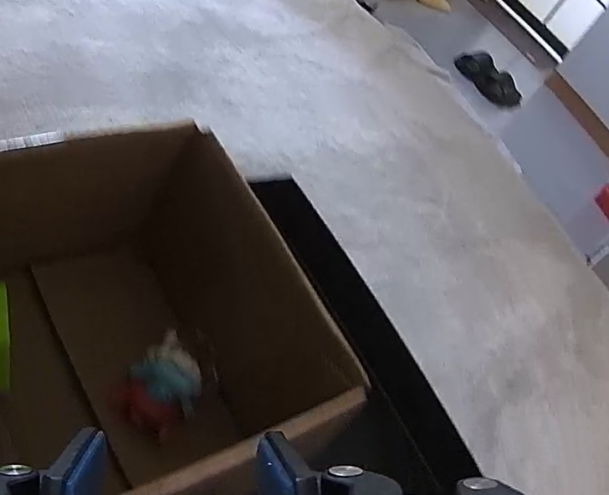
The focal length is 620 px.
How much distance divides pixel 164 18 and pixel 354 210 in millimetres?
234

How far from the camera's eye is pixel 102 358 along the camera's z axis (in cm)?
26.7

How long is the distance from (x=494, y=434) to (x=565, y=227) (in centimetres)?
145.5

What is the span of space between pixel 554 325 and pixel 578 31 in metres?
2.647

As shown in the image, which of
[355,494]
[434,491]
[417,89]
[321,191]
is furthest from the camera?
[417,89]

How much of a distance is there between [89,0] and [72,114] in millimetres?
163

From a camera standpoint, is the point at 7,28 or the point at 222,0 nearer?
the point at 7,28

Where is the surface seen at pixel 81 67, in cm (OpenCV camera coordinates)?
(-15.2, -13.0, 40.7)

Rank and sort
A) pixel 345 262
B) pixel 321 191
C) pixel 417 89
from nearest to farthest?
pixel 345 262 → pixel 321 191 → pixel 417 89

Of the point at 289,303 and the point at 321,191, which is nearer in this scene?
the point at 289,303

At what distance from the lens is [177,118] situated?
421 mm

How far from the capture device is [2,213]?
9.14 inches

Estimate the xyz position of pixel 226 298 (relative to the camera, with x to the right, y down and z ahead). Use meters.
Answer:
(-0.035, 0.023, 0.278)

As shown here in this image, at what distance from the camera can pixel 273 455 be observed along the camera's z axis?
11.4cm

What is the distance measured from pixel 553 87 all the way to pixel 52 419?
2.577 m

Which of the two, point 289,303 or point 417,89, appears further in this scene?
point 417,89

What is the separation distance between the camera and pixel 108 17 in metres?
0.466

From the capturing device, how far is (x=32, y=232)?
25.5 cm

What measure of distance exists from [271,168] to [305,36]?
24.4 centimetres

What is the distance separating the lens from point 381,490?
90 millimetres

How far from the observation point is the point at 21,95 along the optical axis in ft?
1.182

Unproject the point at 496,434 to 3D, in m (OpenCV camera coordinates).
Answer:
(0.136, 0.124, 0.402)

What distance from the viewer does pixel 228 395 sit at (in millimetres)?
283
